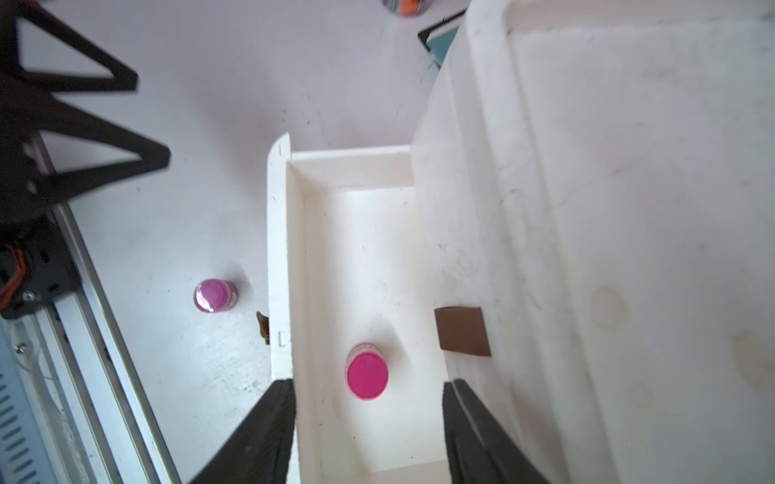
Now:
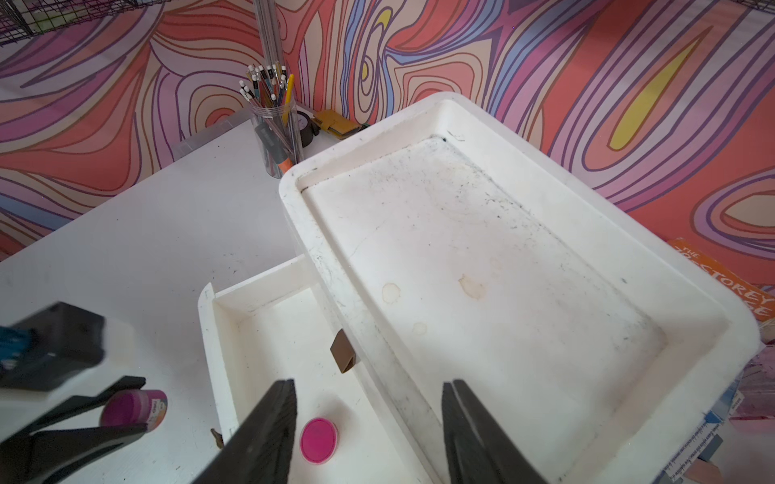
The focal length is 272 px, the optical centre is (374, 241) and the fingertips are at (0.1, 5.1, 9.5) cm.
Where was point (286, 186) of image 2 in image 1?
[484, 14]
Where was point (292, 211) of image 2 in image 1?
[483, 74]
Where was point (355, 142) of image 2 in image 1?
out of view
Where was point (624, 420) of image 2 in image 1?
out of view
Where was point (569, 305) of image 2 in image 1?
out of view
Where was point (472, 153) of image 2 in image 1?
out of view
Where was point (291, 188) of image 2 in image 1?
[493, 20]
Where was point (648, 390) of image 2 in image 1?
out of view
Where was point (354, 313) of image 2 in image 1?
[553, 330]
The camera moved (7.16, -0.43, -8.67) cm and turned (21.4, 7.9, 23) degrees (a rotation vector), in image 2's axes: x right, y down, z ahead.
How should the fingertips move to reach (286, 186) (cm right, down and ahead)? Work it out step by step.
In image 1: (484, 14)
Lens distortion: small
With the camera's turn undone = (484, 14) rotated by (-21.4, -7.9, -23) degrees = (368, 140)
Shift in x = 368 - 286 = 82 px
Pixels from centre = 368 - 374 = -6 px
Depth = (focal length × move right - pixels from centre × move ahead) / shift = (272 × 7.16 - (-6) × (-8.67)) / 82 = (1947.52 - 52.02) / 82 = 1895.5 / 82 = 23.1 cm
Right of the camera ≈ -7.5 cm
Down from the camera ≈ -4.4 cm
From the fingertips = (right, down, depth) - fingertips = (-7.5, -4.4, 23.1) - (0.1, 5.1, 9.5) = (-7.6, -9.5, 13.6) cm
If I closed now, would that point be between the fingertips? no
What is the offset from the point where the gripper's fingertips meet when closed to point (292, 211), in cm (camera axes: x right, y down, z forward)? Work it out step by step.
In image 1: (483, 74)
Lens distortion: small
With the camera's turn undone = (483, 74) rotated by (-21.4, -7.9, -23) degrees = (387, 177)
Shift in x = 387 - 292 = 95 px
Pixels from centre = 387 - 374 = 13 px
Depth = (focal length × move right - pixels from centre × move ahead) / shift = (272 × 7.16 - 13 × (-8.67)) / 95 = (1947.52 - (-112.71)) / 95 = 2060.23 / 95 = 21.7 cm
Right of the camera ≈ -6.6 cm
Down from the camera ≈ -2.2 cm
From the fingertips = (right, down, depth) - fingertips = (-6.6, -2.2, 21.7) - (0.1, 5.1, 9.5) = (-6.7, -7.3, 12.2) cm
If I closed now, would that point be between the fingertips? no
